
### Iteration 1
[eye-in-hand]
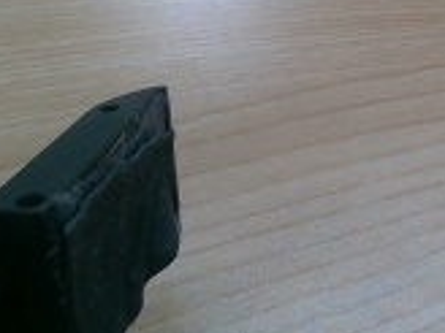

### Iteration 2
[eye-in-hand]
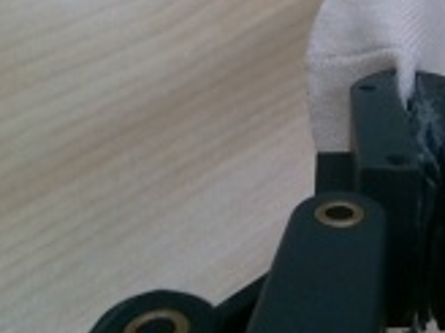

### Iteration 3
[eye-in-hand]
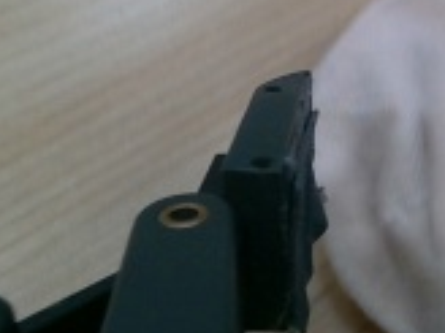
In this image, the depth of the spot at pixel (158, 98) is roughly 6 inches.
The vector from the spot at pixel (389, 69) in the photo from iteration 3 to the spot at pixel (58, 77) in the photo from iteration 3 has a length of 3 inches.
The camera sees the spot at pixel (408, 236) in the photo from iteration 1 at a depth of 5 inches.
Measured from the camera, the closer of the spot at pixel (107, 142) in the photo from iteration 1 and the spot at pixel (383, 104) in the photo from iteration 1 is the spot at pixel (107, 142) in the photo from iteration 1.
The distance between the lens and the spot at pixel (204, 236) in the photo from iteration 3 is 3 inches.
